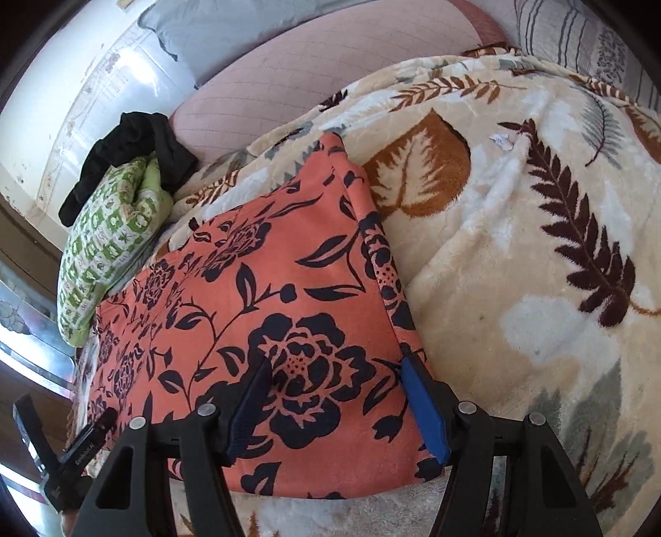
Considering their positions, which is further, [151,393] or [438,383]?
[151,393]

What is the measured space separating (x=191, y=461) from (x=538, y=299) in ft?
0.53

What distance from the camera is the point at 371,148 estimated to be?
232mm

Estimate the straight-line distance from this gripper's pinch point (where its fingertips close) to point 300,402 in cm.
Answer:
2.9

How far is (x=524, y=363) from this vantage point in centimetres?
9.3

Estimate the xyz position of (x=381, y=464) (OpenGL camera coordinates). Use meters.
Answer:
(0.019, -0.071, -0.085)

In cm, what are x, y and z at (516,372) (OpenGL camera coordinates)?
(8.6, -3.8, -9.3)

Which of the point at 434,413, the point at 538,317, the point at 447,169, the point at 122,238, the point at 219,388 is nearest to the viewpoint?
the point at 434,413

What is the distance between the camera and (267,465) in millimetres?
98

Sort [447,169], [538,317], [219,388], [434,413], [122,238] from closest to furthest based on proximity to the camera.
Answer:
[434,413], [538,317], [219,388], [447,169], [122,238]

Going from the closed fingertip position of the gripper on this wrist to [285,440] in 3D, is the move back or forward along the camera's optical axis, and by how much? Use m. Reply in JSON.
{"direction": "back", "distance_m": 0.025}

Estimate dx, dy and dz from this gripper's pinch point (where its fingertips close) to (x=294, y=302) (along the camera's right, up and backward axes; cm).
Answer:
(-2.3, 3.0, -0.4)

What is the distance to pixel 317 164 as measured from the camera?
0.644 feet

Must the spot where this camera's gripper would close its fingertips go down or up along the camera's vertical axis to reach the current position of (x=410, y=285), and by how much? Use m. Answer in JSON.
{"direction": "up", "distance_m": 0.040}

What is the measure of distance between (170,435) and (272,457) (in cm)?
5.6

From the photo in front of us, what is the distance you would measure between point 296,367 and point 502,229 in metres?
0.15

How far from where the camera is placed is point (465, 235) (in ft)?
0.45

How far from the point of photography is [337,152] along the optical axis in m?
0.17

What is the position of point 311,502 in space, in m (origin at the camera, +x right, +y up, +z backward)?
(-0.013, -0.114, -0.101)

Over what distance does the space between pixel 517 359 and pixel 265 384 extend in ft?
0.39

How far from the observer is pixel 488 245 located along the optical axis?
0.435 feet

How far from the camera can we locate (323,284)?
0.433 feet

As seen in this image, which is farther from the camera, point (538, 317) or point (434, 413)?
point (538, 317)

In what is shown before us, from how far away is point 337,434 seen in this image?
9.7 cm

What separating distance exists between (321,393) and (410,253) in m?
0.10

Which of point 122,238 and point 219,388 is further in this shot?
point 122,238

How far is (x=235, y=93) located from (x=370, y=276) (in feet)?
1.46
